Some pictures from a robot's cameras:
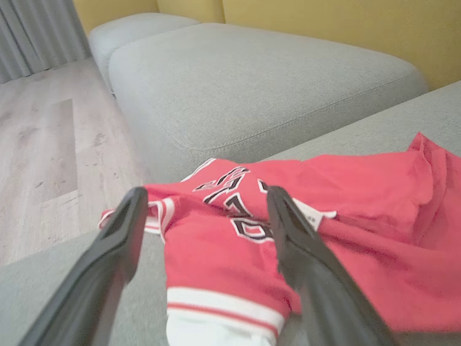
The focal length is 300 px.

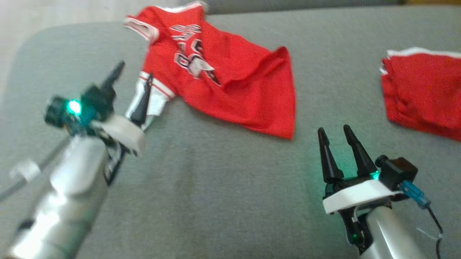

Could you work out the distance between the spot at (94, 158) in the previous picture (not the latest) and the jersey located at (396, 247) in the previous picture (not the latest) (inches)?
47.7 inches
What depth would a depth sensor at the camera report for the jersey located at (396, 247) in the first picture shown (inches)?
7.5 inches
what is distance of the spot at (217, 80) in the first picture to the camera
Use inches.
25.2 inches
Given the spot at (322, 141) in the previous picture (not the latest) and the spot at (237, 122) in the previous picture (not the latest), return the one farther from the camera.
The spot at (237, 122) in the previous picture (not the latest)
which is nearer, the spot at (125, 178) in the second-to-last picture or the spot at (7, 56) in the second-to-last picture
The spot at (125, 178) in the second-to-last picture
